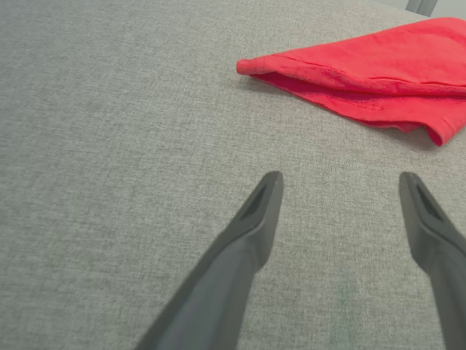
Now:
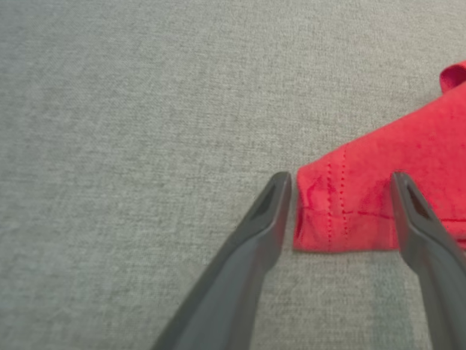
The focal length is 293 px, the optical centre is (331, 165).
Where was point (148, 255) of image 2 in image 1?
[199, 111]
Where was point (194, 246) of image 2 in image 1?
[224, 111]
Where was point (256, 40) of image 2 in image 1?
[261, 26]
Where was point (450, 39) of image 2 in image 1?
hidden
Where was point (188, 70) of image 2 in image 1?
[220, 36]
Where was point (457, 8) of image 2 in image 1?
[401, 25]
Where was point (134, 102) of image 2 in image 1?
[188, 47]
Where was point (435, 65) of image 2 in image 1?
hidden
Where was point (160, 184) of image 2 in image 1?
[205, 84]
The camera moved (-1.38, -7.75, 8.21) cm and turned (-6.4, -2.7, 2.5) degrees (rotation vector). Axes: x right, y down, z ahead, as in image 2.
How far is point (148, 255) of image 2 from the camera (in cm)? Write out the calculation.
In image 1: (199, 111)
Lens distortion: small
Corrected for the turn = (199, 111) rotated by (6.4, 2.7, -2.5) degrees = (209, 83)
Disparity in y = 83 - 255 = -172 px
Pixels from centre = 83 - 165 = -82 px
Depth = (focal length * move down - pixels from centre * move ahead) / disparity = (293 * (-7.75) - (-82) * 8.21) / (-172) = (-2270.75 - (-673.22)) / (-172) = -1597.53 / (-172) = 9.3 cm
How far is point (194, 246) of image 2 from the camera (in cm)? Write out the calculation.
In image 1: (224, 111)
Lens distortion: small
Corrected for the turn = (224, 111) rotated by (6.4, 2.7, -2.5) degrees = (234, 82)
Disparity in y = 82 - 246 = -164 px
Pixels from centre = 82 - 165 = -83 px
Depth = (focal length * move down - pixels from centre * move ahead) / disparity = (293 * (-7.75) - (-83) * 8.21) / (-164) = (-2270.75 - (-681.43)) / (-164) = -1589.32 / (-164) = 9.7 cm
